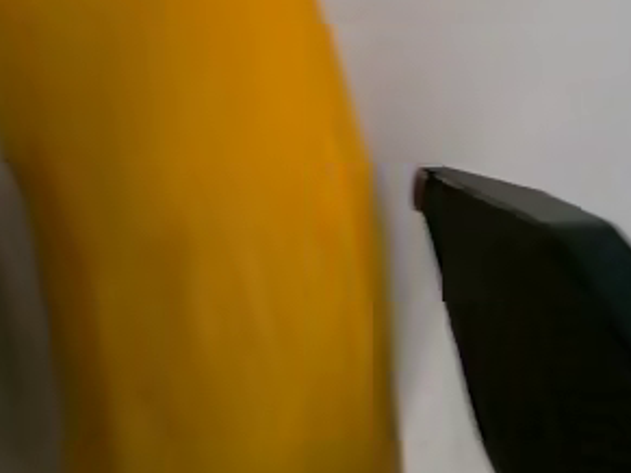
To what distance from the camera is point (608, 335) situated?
0.235 ft

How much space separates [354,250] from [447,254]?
17 millimetres

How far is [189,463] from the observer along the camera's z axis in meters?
0.07

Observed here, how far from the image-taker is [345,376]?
82 mm

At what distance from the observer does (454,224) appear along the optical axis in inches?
3.68

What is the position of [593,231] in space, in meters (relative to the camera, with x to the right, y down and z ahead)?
(0.023, -0.001, 0.078)

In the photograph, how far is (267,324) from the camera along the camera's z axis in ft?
0.25

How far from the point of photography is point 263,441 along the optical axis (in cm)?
7.6

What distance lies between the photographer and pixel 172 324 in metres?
0.07

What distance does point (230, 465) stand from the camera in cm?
7.4

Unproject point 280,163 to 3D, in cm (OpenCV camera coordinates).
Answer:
(-0.3, -0.6, 7.6)

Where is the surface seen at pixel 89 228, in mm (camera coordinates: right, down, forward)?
(-20, -1, 73)

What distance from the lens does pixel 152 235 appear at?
7.2cm
